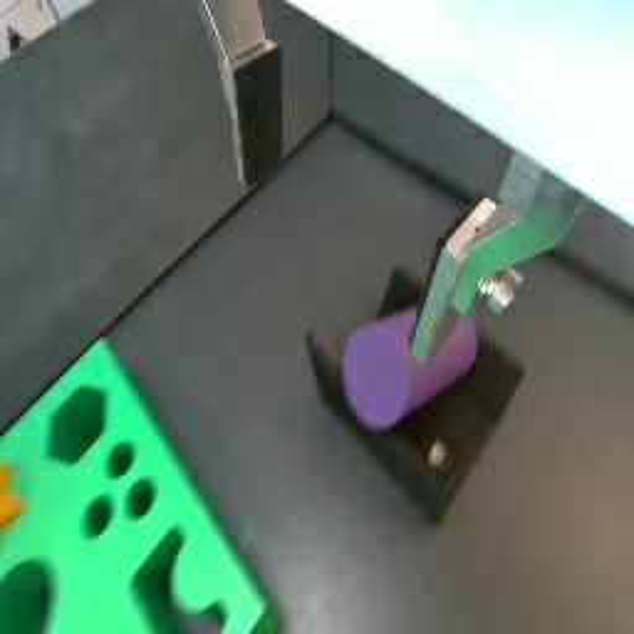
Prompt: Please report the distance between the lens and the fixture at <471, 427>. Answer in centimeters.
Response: About 29.9 centimeters

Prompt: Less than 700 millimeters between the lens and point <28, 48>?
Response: Yes

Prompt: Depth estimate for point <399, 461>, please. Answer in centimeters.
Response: About 26.0 centimeters

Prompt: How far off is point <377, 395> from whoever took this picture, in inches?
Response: About 9.6 inches

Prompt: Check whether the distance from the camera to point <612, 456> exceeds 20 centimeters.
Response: Yes

